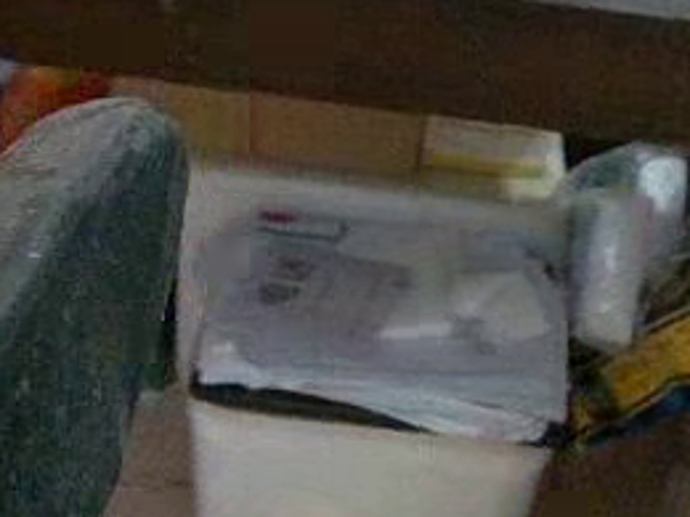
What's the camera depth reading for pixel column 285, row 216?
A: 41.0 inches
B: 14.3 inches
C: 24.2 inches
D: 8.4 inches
A
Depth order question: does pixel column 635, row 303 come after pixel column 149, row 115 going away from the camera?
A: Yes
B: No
A
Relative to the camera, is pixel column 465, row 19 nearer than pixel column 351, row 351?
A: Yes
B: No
A
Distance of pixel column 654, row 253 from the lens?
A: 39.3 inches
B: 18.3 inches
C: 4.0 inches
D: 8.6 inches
A
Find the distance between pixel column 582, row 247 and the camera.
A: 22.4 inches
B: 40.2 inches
B
